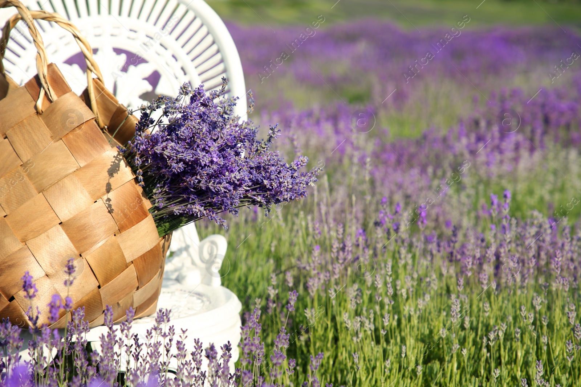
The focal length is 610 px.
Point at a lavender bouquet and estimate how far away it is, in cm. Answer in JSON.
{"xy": [208, 160], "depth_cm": 80.1}
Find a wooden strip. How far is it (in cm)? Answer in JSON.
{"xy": [104, 174], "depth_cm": 78.8}
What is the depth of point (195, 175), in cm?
81.4
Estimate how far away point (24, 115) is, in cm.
78.6
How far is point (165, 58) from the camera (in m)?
1.13
